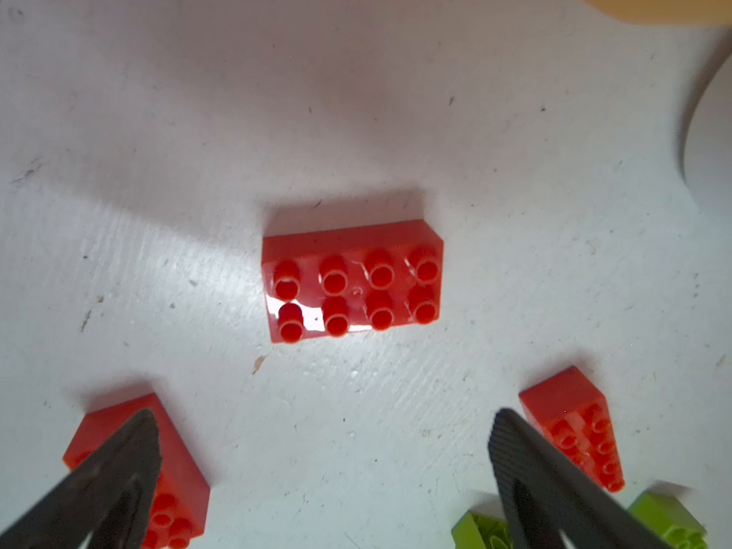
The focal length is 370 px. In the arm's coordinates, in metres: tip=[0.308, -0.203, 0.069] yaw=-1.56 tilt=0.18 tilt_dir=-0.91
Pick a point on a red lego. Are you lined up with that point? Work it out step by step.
Red lego: at (356, 278)
Where the gripper would land: (305, 338)
Offset right in the image ≈ 0.018 m
Offset up in the image ≈ 0.019 m
Image right, in the arm's axes = (cos(yaw), sin(yaw)) = (cos(-1.56), sin(-1.56)) = (0.011, -1.000)
Image up, in the arm's axes = (-sin(yaw), cos(yaw)) = (1.000, 0.011)
Move = offset right * image right + offset up * image up = 0.018 * (0.011, -1.000) + 0.019 * (1.000, 0.011) = (0.019, -0.018) m
New position = tip + move = (0.308, -0.203) + (0.019, -0.018) = (0.327, -0.221) m
Distance to move = sqrt(0.019^2 + (-0.018)^2) = 0.026 m
Lined up (within 0.02 m)? 0.026 >= 0.02, so no
